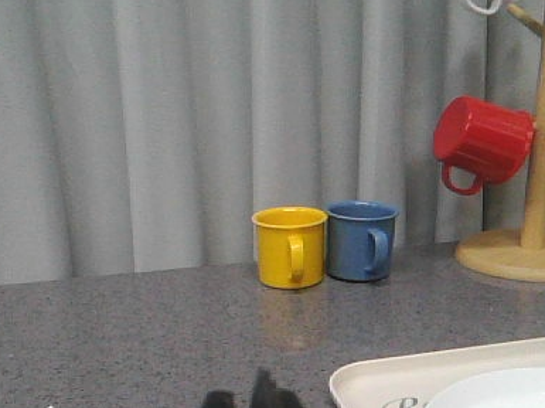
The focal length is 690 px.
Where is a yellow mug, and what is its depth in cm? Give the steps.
Location: (289, 231)
Edge pixels: (258, 247), (323, 247)
Size in the image = 323 - 258 = 65 px
True size ≈ 6.5 cm
Depth = focal length * true size / size in the image = 690 * 6.5 / 65 = 69.0 cm
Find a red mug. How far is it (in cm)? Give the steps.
Location: (482, 136)
Edge pixels: (435, 137), (523, 161)
Size in the image = sqrt((523 - 435)^2 + (161 - 137)^2) = 91 px
True size ≈ 9.0 cm
Depth = focal length * true size / size in the image = 690 * 9.0 / 91 = 68.2 cm
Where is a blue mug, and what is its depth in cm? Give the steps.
Location: (361, 227)
Edge pixels: (327, 240), (392, 240)
Size in the image = 392 - 327 = 65 px
True size ≈ 6.6 cm
Depth = focal length * true size / size in the image = 690 * 6.6 / 65 = 70.1 cm
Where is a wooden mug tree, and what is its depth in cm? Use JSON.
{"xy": [534, 252], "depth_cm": 73.2}
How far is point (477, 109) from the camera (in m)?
0.67
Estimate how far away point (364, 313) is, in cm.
62.8
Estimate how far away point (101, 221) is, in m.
0.75
